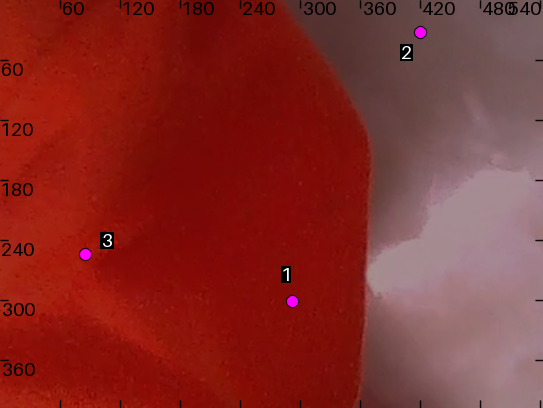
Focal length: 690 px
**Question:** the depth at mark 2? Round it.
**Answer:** about 9 cm

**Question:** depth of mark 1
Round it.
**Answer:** about 10 cm

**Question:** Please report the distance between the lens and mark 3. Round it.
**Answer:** about 11 cm

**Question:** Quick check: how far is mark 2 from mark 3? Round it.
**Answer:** about 6 cm

